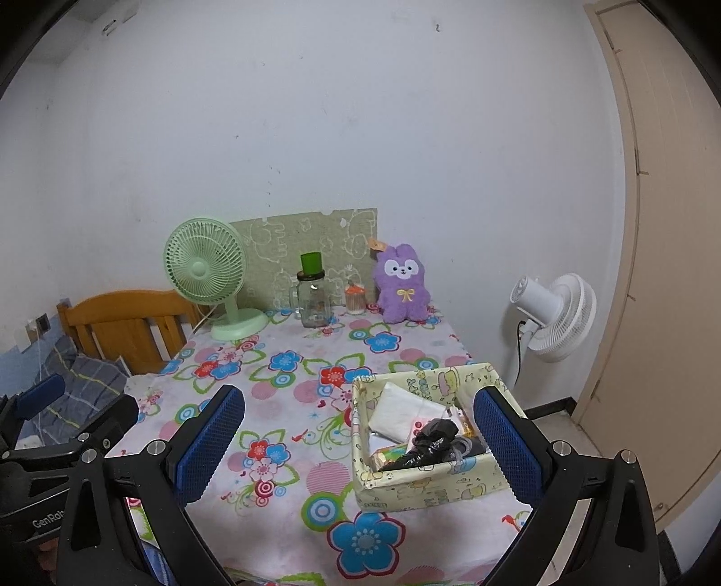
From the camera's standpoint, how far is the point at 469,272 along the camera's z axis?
2.674 ft

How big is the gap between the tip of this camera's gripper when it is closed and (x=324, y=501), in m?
0.249

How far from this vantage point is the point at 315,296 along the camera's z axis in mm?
682

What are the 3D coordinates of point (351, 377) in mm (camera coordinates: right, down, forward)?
(-12, 128, 509)

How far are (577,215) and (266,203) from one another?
105.6 centimetres

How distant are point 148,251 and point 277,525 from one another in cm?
89.8

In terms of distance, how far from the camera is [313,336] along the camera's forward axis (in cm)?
66.6

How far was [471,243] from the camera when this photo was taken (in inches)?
30.73

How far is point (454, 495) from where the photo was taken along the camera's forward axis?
24.4 cm

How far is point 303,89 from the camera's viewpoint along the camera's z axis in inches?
22.79

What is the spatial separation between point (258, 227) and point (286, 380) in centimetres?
45.9

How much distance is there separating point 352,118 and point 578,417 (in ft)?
5.357

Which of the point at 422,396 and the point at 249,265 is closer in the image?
the point at 422,396

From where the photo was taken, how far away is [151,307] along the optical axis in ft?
2.535

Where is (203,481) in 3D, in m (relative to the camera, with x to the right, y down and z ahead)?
(-0.050, 0.056, 0.068)

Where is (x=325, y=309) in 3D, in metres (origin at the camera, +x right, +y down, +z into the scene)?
(-0.084, 0.002, 0.700)

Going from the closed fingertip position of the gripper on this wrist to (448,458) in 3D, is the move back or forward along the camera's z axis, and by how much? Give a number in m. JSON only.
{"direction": "forward", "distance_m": 0.134}

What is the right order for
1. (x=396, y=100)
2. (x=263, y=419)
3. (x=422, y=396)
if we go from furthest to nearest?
(x=396, y=100) → (x=263, y=419) → (x=422, y=396)

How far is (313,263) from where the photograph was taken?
657 mm

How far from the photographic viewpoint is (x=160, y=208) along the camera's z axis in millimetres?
678

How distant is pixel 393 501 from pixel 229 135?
88.9cm

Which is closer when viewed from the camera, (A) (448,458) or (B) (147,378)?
(A) (448,458)

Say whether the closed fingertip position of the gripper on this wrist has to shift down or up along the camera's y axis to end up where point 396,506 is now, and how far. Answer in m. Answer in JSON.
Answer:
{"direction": "down", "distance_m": 0.177}

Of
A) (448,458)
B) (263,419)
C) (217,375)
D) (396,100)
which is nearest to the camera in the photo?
(448,458)

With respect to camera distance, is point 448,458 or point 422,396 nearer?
point 448,458

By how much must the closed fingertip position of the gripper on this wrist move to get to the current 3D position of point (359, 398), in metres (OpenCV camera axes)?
(0.000, 0.072, 0.197)

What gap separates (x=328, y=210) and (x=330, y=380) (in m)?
0.464
